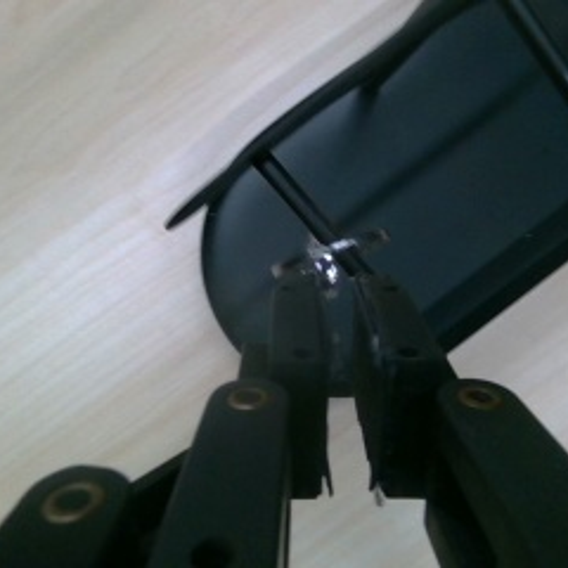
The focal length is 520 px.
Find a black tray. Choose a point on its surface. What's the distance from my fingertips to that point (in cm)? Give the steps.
Where the fingertips would meet: pixel (330, 318), depth ≈ 11.4 cm
Black tray: pixel (450, 159), depth ≈ 29.8 cm
Ahead = object depth - fingertip depth = 29.8 - 11.4 = 18.4 cm
Right of the fingertips ≈ 8.6 cm
Down from the fingertips ≈ -8.0 cm
Straight-line distance = sqrt(ahead^2 + right^2 + down^2) = sqrt(18.4^2 + 8.6^2 + (-8.0)^2) = 21.8 cm
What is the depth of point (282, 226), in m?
0.294
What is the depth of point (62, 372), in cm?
29.3
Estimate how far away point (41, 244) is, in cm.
28.8
